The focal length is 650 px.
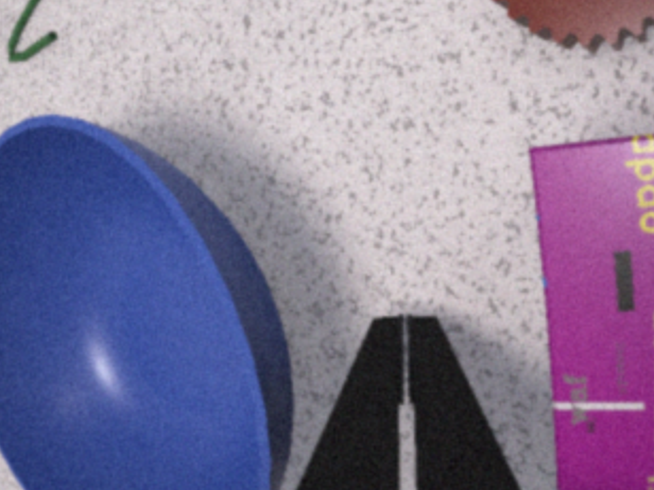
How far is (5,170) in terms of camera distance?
0.627 feet

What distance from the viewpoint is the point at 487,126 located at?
0.501ft

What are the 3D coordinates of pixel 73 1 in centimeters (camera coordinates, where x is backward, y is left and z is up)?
(-22.8, 10.1, 9.4)

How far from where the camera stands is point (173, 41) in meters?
0.20

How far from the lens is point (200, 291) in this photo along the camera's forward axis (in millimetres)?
207

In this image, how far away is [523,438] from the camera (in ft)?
0.53

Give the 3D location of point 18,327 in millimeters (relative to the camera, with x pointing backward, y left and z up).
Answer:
(-227, 119, -32)

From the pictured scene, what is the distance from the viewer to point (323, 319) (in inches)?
7.41

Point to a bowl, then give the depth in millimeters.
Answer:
(124, 353), 235 millimeters

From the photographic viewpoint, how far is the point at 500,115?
0.494 ft

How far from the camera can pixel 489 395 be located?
0.540 ft
